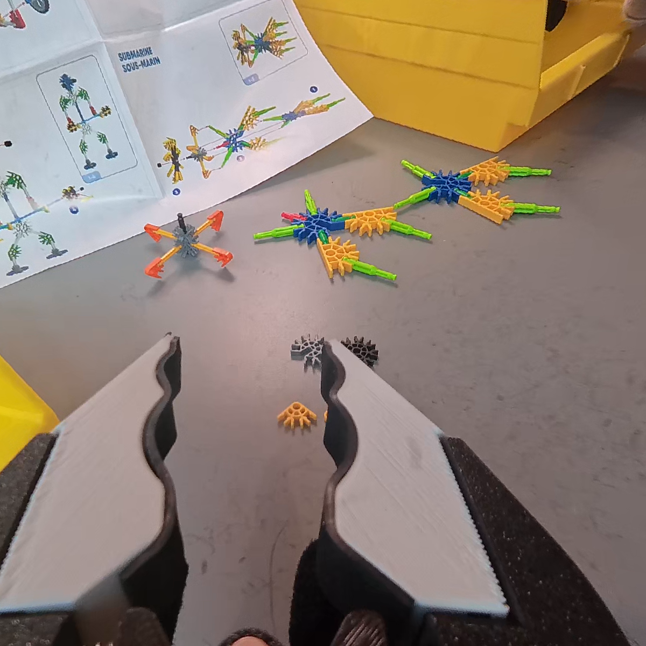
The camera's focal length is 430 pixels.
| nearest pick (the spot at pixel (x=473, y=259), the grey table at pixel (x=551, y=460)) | The grey table at pixel (x=551, y=460) |
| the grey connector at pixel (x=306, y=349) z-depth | 25.0 cm |
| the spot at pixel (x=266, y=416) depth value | 21.9 cm |
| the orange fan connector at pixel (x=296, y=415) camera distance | 21.6 cm |
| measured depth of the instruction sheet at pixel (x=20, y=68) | 29.4 cm |
